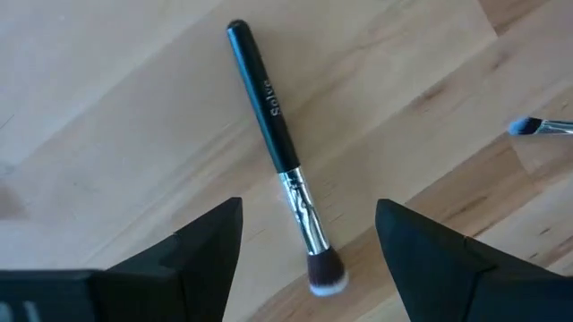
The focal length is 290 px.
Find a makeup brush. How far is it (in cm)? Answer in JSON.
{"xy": [327, 273], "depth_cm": 14.8}
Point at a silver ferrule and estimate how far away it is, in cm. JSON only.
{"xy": [293, 180], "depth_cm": 13.9}
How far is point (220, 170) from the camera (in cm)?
14.6
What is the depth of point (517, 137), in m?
0.153
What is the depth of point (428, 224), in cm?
8.3
